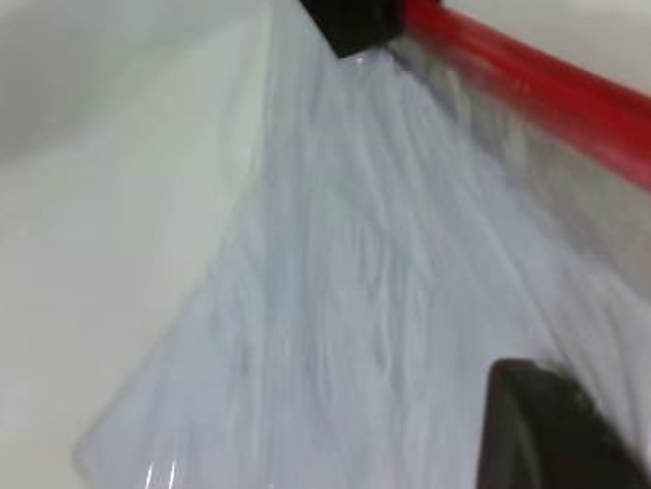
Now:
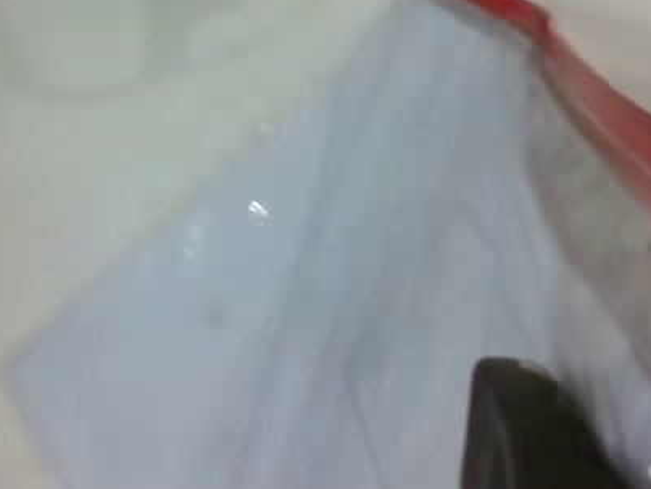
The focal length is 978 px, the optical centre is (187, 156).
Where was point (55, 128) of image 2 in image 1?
[235, 154]
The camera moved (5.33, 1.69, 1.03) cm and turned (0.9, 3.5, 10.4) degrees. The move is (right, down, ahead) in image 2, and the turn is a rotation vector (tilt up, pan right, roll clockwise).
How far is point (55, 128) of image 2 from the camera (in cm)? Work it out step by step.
Match in image 1: (235, 154)
Lens distortion: small
Without the rotation = (235, 154) rotated by (-0.9, -3.5, -10.4) degrees = (176, 166)
Disparity in x = 176 − 55 = 121 px
Pixels from centre = 176 − 187 = -11 px
Depth = (focal length × move right − pixels from centre × move ahead) / disparity = (978 × 5.33 − (-11) × 1.03) / 121 = (5212.74 − (-11.33)) / 121 = 5224.07 / 121 = 43.2 cm
